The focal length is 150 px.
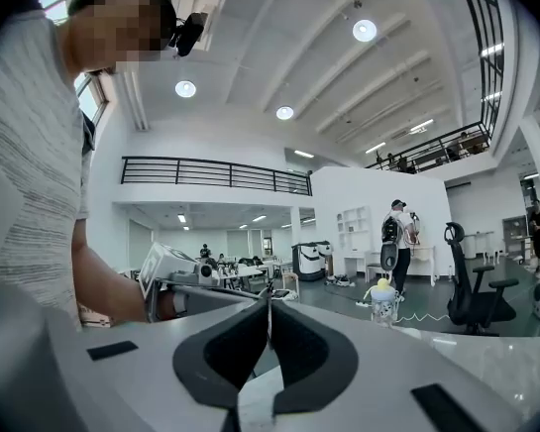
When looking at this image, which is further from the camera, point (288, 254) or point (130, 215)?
point (288, 254)

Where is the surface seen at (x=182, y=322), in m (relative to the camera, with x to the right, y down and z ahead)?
(-0.044, 0.053, 0.058)

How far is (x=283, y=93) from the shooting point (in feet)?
14.296

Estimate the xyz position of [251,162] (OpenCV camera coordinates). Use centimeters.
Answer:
(-59.0, -167.8, 459.4)

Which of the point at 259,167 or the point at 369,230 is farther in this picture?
the point at 259,167

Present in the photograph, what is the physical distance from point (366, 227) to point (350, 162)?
4018mm

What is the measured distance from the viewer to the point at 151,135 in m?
3.382

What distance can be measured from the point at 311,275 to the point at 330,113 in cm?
593.8

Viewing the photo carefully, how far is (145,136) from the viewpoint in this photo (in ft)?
10.824

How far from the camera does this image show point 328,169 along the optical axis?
4711 millimetres

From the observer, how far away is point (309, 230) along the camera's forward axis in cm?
555.5

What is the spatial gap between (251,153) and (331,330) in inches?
200.74

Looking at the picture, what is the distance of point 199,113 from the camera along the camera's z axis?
13.461ft

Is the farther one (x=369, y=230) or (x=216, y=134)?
(x=216, y=134)

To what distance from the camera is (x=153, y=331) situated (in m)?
0.043

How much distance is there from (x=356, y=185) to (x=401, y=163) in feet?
6.755

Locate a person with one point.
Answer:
(402, 246)

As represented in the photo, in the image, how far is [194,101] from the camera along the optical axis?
3.985 metres
